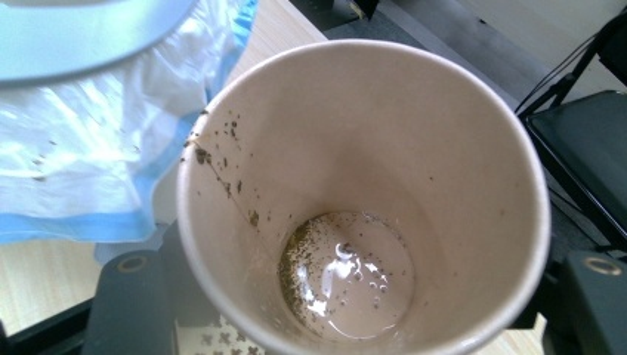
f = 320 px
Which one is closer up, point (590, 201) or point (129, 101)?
Point (129, 101).
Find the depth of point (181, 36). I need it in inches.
About 6.3 inches.
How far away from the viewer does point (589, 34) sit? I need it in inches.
About 45.1 inches.
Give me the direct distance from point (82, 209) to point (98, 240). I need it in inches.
About 0.8 inches.
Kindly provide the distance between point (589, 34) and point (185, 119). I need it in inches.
About 59.5 inches.
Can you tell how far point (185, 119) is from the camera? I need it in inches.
About 7.1 inches.
